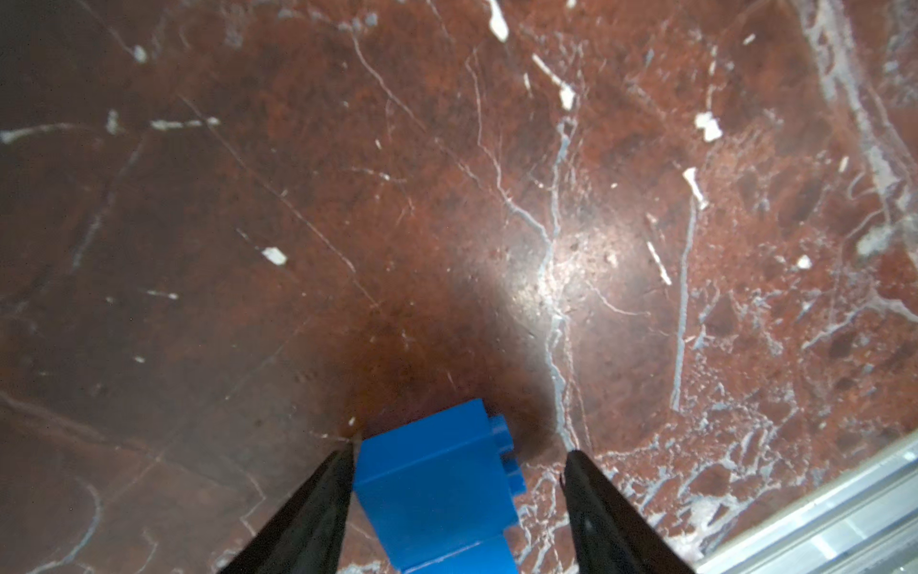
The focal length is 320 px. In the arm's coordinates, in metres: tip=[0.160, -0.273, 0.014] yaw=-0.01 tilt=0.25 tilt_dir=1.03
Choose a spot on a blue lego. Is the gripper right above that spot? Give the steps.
Blue lego: pixel (438, 477)
Where the gripper would land: (455, 471)
Gap right in the image ≈ -0.005 m
Gap up in the image ≈ 0.006 m
Image right, in the arm's axes = (cos(yaw), sin(yaw)) = (cos(-0.01), sin(-0.01)) = (1.000, -0.010)
Image up, in the arm's axes = (-sin(yaw), cos(yaw)) = (0.010, 1.000)
Move = gap right × image right + gap up × image up = -0.005 × (1.000, -0.010) + 0.006 × (0.010, 1.000) = (-0.005, 0.006) m
New position = tip + move = (0.160, -0.273) + (-0.005, 0.006) = (0.155, -0.267) m
Distance to move = √((-0.005)² + 0.006²) = 0.008 m
Lined up (within 0.02 m)? 0.008 < 0.02, so yes
